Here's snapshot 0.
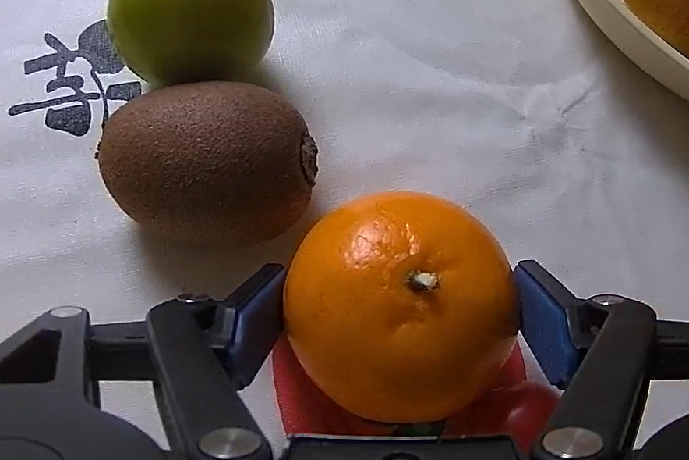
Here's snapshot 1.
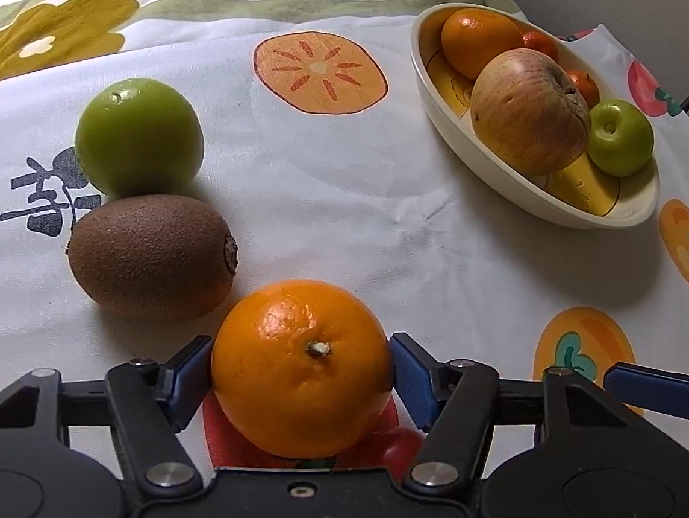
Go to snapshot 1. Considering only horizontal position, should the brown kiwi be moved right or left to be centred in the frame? right
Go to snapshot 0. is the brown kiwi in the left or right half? left
